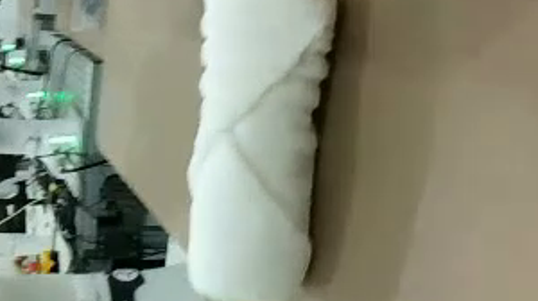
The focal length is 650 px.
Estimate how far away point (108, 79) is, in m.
0.989
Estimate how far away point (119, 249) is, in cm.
202.9
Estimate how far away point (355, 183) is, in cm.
39.2
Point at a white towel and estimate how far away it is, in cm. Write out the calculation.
Position in the image: (264, 131)
Edge pixels: (198, 128), (315, 139)
Apparent size = √((315 − 198)² + (139 − 128)²) = 118 px
Actual size ≈ 7.6 cm
Depth = focal length × actual size ÷ apparent size = 650 × 7.6 ÷ 118 = 41.9 cm
